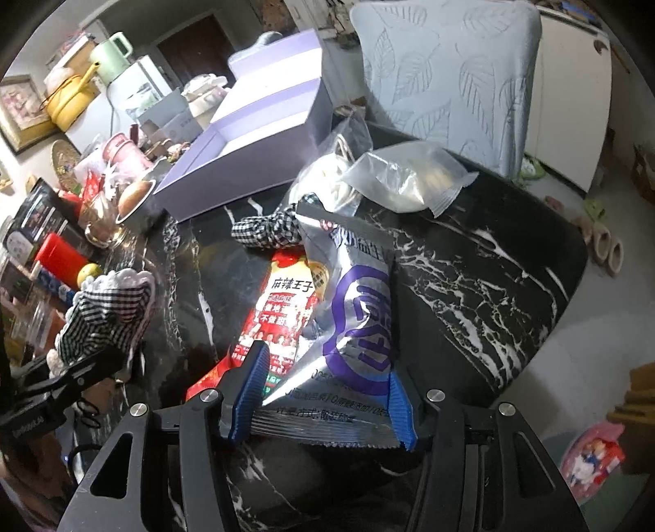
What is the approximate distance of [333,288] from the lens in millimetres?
108

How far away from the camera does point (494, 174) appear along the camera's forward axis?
16.7cm

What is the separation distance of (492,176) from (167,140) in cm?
74.1

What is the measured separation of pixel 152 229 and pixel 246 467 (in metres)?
0.383

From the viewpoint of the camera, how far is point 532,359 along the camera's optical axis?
9.7 centimetres

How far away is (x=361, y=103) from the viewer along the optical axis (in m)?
1.840

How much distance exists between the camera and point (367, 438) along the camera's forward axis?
3.65 inches

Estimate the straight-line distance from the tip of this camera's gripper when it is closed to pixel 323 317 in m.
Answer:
0.030

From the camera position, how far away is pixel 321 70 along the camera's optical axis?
1.059 feet

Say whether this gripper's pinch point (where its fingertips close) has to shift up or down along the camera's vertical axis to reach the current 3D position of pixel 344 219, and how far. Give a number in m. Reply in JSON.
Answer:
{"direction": "up", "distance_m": 0.066}

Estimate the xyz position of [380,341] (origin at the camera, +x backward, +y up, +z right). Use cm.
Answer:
(-9.3, -2.4, 2.2)

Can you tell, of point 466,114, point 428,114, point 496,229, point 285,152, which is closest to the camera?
point 496,229

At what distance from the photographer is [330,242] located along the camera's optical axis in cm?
11.9

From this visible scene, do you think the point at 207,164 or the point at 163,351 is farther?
the point at 207,164

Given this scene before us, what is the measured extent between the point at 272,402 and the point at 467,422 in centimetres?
7.1

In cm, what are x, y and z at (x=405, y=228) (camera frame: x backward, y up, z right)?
(-16.8, 3.6, 5.8)

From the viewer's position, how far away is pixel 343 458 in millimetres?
106

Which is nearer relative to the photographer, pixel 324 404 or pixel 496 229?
pixel 324 404

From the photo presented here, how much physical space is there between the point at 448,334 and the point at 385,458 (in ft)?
0.240

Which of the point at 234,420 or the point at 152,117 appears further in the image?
the point at 152,117

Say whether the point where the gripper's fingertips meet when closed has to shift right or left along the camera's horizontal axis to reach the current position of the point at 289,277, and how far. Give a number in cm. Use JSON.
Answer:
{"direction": "left", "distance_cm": 2.4}

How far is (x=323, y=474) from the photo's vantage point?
104mm

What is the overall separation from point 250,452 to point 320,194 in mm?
187

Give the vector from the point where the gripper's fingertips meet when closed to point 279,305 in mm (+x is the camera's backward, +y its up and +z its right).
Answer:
(-28, 20, -28)

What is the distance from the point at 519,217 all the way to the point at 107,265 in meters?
0.623

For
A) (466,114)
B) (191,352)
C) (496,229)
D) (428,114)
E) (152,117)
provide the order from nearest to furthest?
(496,229), (191,352), (466,114), (428,114), (152,117)

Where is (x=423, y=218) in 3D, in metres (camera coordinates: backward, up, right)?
(-0.168, 0.044, 0.073)
